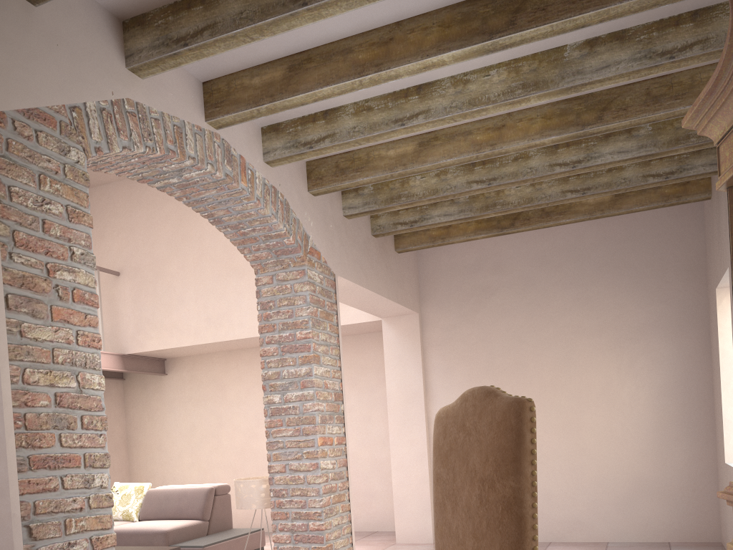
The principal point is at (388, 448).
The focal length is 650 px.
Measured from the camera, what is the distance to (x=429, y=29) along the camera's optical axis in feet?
9.21

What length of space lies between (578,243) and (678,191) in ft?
3.36

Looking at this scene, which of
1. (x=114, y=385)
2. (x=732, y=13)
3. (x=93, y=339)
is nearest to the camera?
(x=732, y=13)

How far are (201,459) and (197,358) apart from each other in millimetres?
1268

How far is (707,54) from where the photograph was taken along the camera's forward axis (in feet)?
9.58

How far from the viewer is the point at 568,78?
3.12m

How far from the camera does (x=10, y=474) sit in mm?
2141

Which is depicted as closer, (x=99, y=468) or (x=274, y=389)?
(x=99, y=468)

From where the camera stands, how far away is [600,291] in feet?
18.8

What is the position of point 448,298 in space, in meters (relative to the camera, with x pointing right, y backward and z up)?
(0.58, -6.24, 1.44)

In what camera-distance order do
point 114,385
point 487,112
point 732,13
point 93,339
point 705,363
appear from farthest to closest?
point 114,385 > point 705,363 > point 487,112 > point 93,339 > point 732,13

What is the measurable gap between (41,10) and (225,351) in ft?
18.6

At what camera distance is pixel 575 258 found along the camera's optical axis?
19.0 feet

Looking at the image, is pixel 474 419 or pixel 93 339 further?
pixel 93 339

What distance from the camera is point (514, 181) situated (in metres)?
4.29

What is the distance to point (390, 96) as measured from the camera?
3.44 m

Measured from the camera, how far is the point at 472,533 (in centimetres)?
214

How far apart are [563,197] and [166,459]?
5879 millimetres

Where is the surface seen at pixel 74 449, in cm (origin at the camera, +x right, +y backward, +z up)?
(-116, -240, 0)

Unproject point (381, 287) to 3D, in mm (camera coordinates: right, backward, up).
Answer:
(-61, -5376, 1333)

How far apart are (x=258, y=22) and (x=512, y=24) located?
104 centimetres

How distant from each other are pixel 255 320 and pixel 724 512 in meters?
4.89

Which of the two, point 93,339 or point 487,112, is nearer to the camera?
point 93,339
